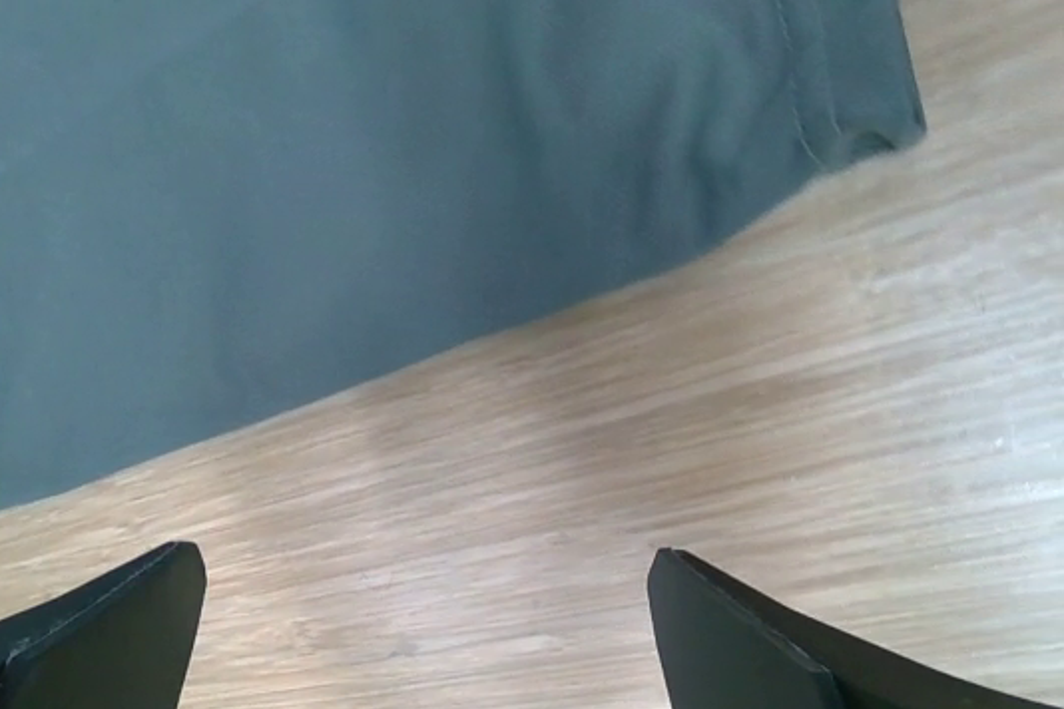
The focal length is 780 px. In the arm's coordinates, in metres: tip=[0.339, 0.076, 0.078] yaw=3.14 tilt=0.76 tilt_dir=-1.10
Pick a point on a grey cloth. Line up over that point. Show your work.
Grey cloth: at (106, 230)
Going straight down, the gripper lands at: (519, 496)
Gap right in the picture ≈ -0.130 m
Gap up in the picture ≈ 0.071 m
Picture right, in the arm's axes = (cos(yaw), sin(yaw)) = (cos(3.14), sin(3.14)) = (-1.000, 0.002)
Picture up, in the arm's axes = (-sin(yaw), cos(yaw)) = (-0.002, -1.000)
Move = gap right * picture right + gap up * picture up = -0.130 * (-1.000, 0.002) + 0.071 * (-0.002, -1.000) = (0.130, -0.071) m
New position = tip + move = (0.339, 0.076) + (0.130, -0.071) = (0.469, 0.005) m
Distance to move = sqrt(0.130^2 + (-0.071)^2) = 0.148 m
Already lined up (within 0.02 m)? 0.148 >= 0.02, so no
